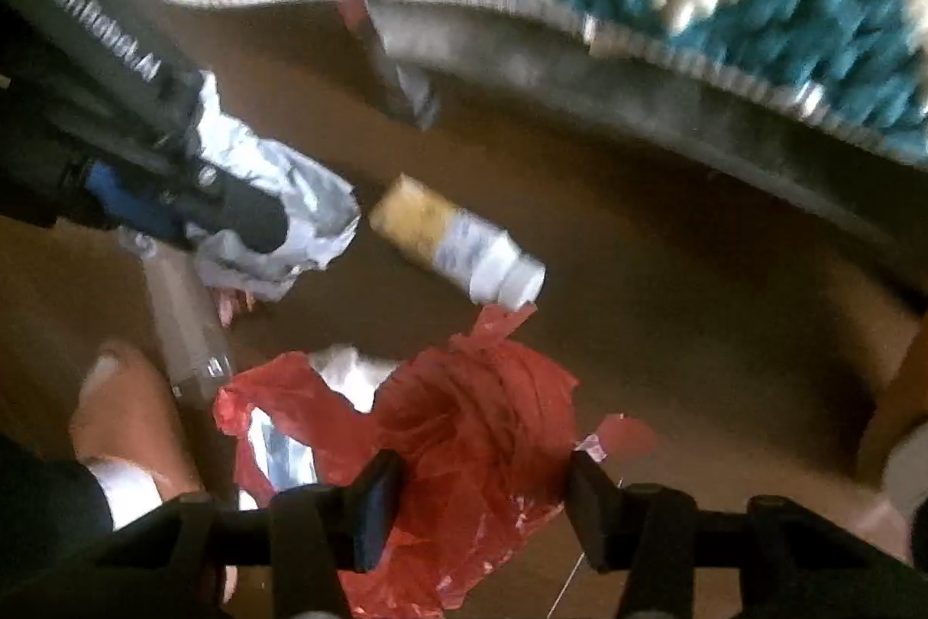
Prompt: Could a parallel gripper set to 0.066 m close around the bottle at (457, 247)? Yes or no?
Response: Yes.

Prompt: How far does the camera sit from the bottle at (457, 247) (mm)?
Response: About 401 mm.

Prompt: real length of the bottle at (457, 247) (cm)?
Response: About 14.0 cm.

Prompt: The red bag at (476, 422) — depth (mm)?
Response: About 135 mm.

